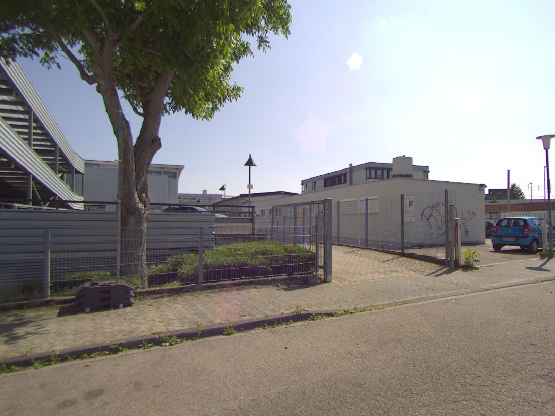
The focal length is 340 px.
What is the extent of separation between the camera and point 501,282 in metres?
7.82

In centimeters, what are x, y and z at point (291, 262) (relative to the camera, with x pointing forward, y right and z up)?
(810, 35, -125)

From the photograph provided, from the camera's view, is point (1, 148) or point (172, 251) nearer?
point (172, 251)

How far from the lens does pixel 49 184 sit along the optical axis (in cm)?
2040

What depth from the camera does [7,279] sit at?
8.96m

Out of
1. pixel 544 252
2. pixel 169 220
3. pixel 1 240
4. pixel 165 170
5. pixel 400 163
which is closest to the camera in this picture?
pixel 1 240

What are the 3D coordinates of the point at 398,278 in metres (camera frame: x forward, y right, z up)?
(8.28, 2.95, -1.65)

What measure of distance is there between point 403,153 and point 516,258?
8.01 metres

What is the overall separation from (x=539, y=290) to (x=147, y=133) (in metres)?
9.32

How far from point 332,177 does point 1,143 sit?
2466 inches

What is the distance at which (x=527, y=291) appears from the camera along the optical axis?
6.94 m

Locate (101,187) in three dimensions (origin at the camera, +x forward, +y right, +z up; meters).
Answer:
(47.46, -24.12, 2.70)

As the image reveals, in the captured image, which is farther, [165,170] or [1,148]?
[165,170]

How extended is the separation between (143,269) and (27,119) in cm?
1360

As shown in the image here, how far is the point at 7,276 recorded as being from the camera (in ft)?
29.6

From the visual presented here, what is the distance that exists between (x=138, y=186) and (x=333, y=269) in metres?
5.48

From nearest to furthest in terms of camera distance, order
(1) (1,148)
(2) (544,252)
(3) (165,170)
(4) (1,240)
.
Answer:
(4) (1,240), (2) (544,252), (1) (1,148), (3) (165,170)

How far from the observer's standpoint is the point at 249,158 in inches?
705

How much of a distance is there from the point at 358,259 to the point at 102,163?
56338mm

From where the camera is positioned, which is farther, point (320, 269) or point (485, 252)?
point (485, 252)

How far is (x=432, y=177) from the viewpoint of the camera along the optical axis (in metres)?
18.3

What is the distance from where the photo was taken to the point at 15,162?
15.6 m

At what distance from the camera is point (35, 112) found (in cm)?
1772
